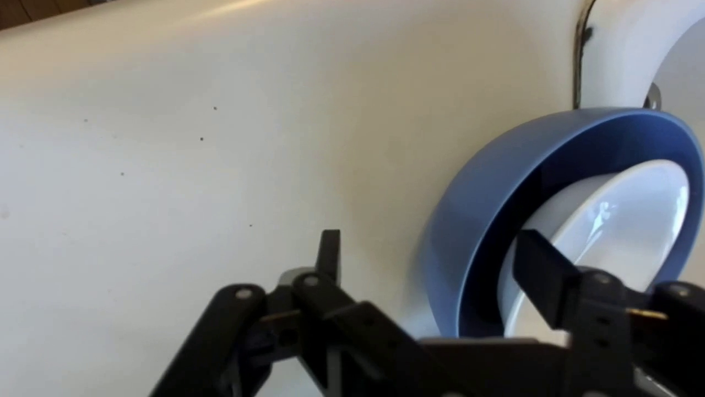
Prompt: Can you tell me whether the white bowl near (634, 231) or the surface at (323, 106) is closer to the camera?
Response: surface at (323, 106)

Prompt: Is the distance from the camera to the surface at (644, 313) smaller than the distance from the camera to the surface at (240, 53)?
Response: Yep.

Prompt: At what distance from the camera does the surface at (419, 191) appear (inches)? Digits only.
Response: 9.4

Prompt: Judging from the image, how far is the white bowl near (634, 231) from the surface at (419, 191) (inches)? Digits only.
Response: 5.2

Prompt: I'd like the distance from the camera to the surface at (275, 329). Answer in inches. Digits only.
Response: 4.4

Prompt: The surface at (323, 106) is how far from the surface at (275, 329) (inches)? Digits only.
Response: 4.5

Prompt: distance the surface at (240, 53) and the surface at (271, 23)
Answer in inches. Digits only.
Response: 0.7

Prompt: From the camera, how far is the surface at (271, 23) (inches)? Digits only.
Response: 6.7

